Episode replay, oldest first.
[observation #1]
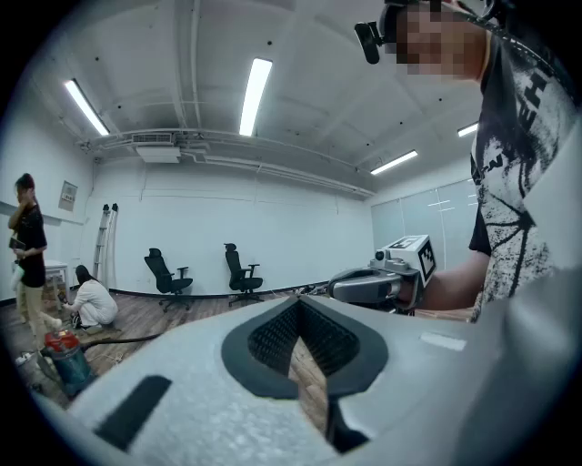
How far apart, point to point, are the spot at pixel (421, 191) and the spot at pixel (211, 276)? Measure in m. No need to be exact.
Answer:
5.5 meters
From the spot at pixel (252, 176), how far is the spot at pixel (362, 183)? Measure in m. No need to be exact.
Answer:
3.5 meters
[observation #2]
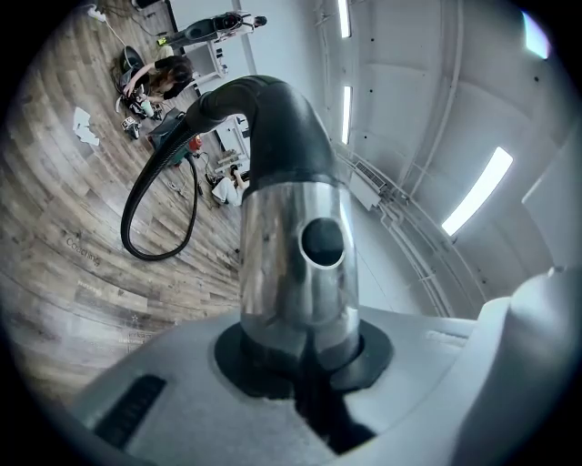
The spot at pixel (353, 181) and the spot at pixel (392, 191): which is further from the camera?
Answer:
The spot at pixel (353, 181)
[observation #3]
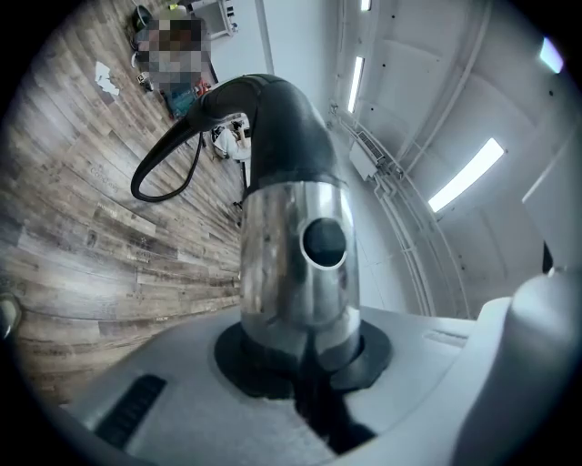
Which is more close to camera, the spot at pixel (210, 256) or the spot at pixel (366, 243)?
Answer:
The spot at pixel (210, 256)
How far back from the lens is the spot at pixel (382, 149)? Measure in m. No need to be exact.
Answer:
2.2 meters
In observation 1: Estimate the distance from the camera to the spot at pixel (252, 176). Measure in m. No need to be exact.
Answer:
3.1 meters
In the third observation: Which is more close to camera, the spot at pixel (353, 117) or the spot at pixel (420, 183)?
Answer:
The spot at pixel (420, 183)
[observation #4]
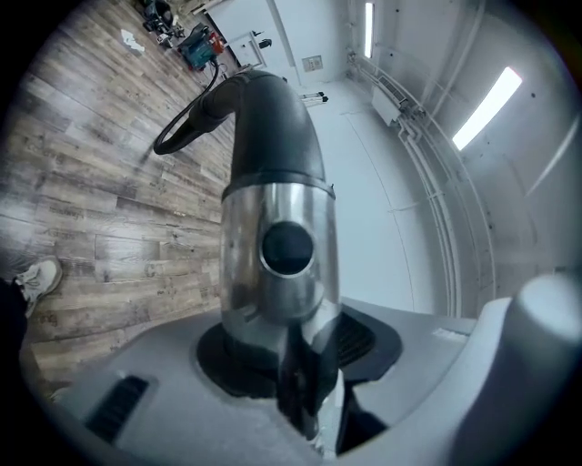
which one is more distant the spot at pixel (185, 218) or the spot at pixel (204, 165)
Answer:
The spot at pixel (204, 165)
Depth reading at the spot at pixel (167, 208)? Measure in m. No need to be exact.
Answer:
0.6 meters
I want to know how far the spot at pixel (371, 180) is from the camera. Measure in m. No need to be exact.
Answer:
2.3 meters
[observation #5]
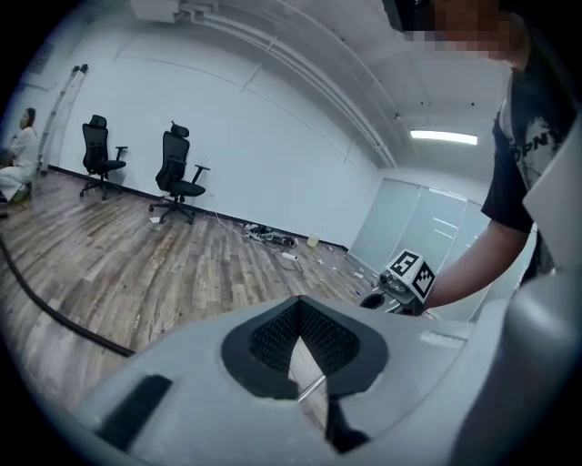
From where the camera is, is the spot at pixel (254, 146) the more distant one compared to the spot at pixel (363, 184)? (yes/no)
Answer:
No
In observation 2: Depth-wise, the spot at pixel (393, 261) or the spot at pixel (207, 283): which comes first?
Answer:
The spot at pixel (207, 283)
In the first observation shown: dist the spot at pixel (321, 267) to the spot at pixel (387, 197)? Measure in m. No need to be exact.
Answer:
3.1 meters
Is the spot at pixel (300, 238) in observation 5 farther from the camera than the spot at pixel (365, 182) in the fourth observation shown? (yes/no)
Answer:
Yes
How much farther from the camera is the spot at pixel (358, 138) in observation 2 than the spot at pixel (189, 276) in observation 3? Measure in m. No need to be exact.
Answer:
1.9 meters
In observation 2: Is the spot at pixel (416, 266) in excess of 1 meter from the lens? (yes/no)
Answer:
Yes
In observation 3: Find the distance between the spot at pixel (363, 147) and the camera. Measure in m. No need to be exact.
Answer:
2.7 meters
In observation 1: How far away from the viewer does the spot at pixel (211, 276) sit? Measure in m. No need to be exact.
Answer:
2.5 meters
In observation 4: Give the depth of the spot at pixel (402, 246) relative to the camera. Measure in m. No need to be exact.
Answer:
2.0 meters
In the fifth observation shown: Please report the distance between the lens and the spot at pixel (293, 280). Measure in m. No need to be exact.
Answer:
1.4 meters
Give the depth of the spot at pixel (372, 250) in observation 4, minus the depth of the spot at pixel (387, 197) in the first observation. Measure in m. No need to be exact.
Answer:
-1.7 meters
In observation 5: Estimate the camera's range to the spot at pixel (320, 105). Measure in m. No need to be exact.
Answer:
2.1 meters
